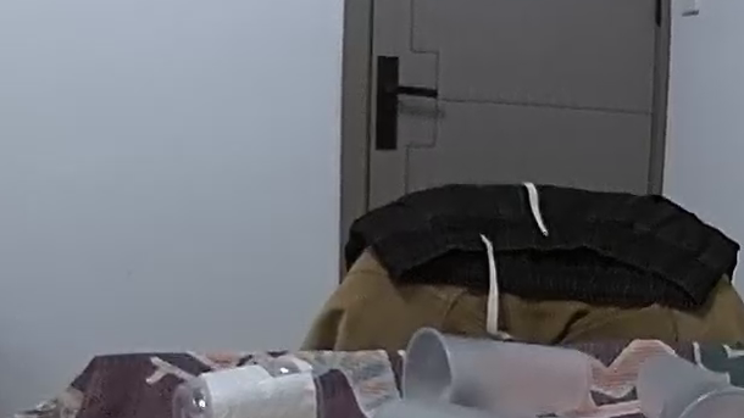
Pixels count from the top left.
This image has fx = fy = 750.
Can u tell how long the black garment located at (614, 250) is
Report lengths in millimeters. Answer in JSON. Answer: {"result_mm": 481}
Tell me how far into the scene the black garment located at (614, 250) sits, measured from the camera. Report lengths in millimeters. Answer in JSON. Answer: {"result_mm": 919}
